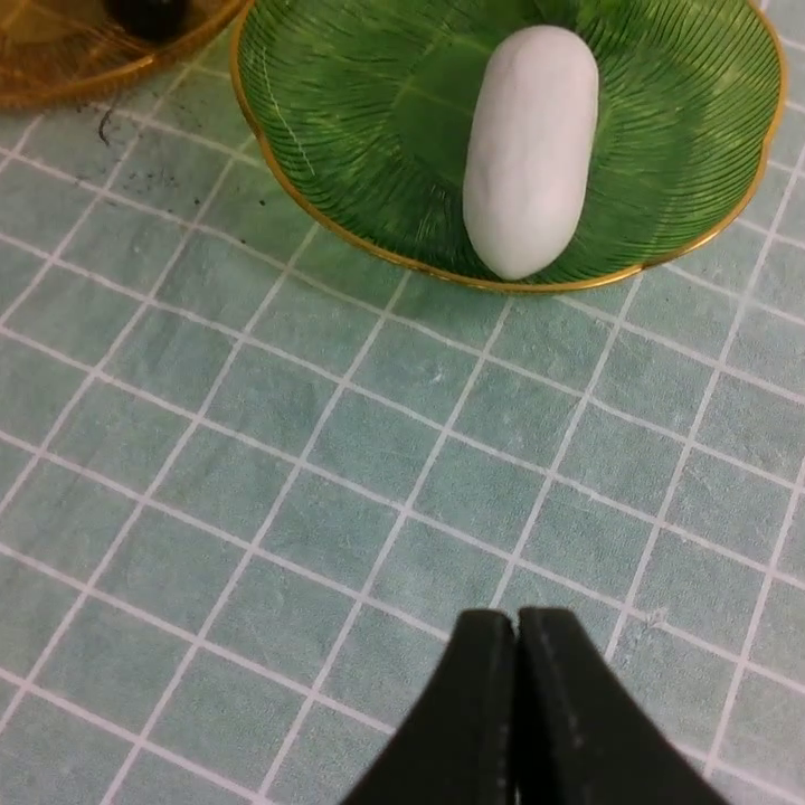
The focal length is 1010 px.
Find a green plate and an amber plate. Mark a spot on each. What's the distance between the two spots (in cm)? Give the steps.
Green plate: pixel (358, 70), depth ≈ 49.9 cm
Amber plate: pixel (6, 54), depth ≈ 49.2 cm
Gap across the image ≈ 16.9 cm
Depth gap = 49.9 - 49.2 = 0.7 cm
Straight-line distance = sqrt(gap across the image^2 + depth gap^2) = sqrt(16.9^2 + 0.7^2) = 16.9 cm
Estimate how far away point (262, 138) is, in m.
0.43
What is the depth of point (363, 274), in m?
0.45
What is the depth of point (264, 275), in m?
0.45
